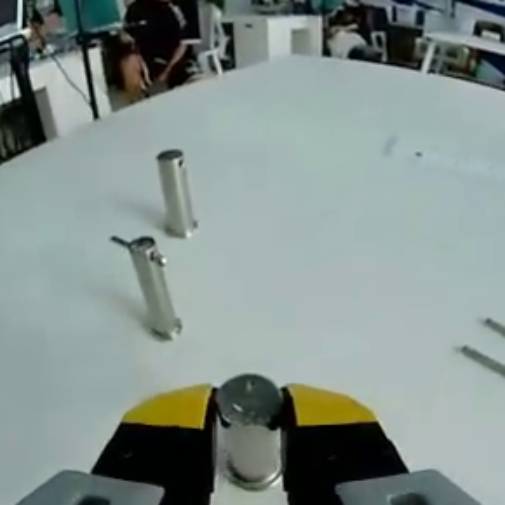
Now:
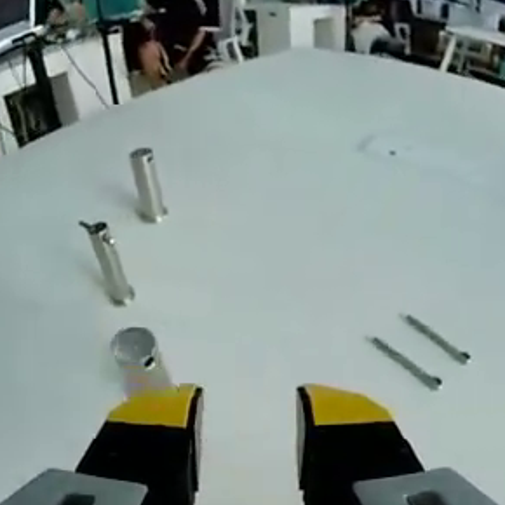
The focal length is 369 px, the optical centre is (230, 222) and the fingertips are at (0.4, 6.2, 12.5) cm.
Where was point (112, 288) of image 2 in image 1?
[155, 318]
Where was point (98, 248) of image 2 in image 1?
[142, 269]
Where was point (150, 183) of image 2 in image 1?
[180, 191]
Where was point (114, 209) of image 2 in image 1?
[138, 224]
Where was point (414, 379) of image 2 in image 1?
out of view
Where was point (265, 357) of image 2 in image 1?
[343, 375]
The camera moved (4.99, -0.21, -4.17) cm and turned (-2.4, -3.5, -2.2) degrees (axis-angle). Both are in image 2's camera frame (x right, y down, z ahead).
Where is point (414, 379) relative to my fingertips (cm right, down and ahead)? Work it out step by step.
In image 1: out of view, so can't triangulate
Depth by eye ≈ 17.9 cm
Right of the camera ≈ 10.5 cm
Down from the camera ≈ 9.0 cm
Offset = (right, down, depth) - fingertips = (10.5, 9.0, 17.9) - (0.4, 6.2, 12.5) = (10.1, 2.8, 5.4) cm
Between the fingers? no
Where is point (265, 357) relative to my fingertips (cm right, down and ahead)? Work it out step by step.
In image 1: (343, 375)
Lens distortion: too large to triangulate
Depth by eye ≈ 20.4 cm
Right of the camera ≈ 2.0 cm
Down from the camera ≈ 7.9 cm
Offset = (right, down, depth) - fingertips = (2.0, 7.9, 20.4) - (0.4, 6.2, 12.5) = (1.6, 1.7, 7.9) cm
Between the fingers? no
